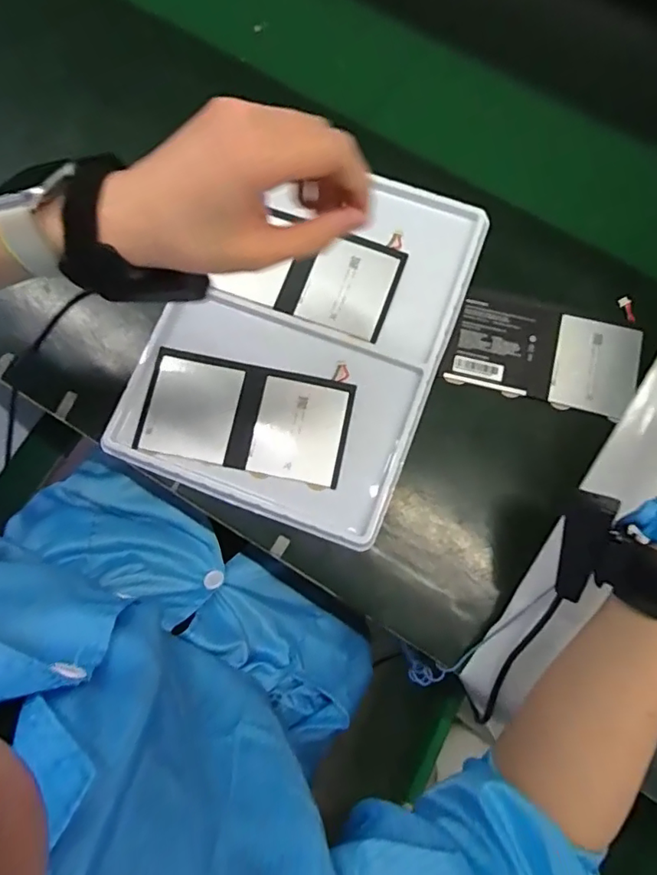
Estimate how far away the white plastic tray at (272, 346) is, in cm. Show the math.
Opposite edges: (382, 176), (258, 514)
Physical span ≈ 31.2 cm
Apparent span = √((382 - 258)² + (514 - 176)²) = 360 px
Focal length ≈ 540 px
Depth = focal length · physical span / apparent span = 540 · 31.2 / 360 = 46.8 cm
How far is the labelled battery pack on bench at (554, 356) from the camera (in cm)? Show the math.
Opposite edges: (450, 338), (638, 382)
Physical span ≈ 16.8 cm
Apparent span = √((638 - 450)² + (382 - 338)²) = 193 px
Depth = focal length · physical span / apparent span = 540 · 16.8 / 193 = 47.0 cm
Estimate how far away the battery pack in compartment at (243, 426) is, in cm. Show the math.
Opposite edges: (144, 399), (345, 440)
Physical span ≈ 17.6 cm
Apparent span = √((345 - 144)² + (440 - 399)²) = 205 px
Depth = focal length · physical span / apparent span = 540 · 17.6 / 205 = 46.4 cm
